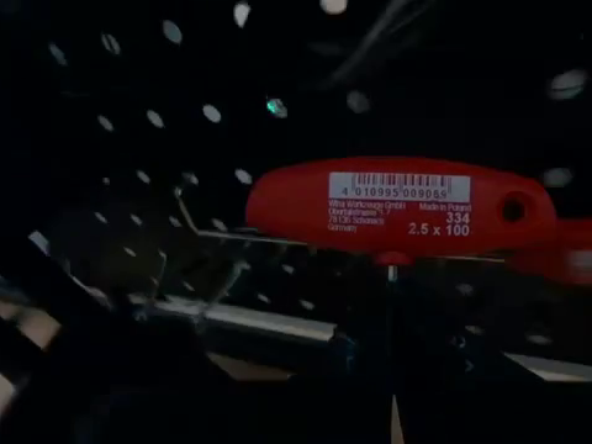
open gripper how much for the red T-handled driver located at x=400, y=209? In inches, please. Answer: approx. 1.0 in
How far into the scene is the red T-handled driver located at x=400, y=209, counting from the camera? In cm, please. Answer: approx. 9.6 cm
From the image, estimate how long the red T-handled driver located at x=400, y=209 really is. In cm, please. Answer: approx. 7.8 cm
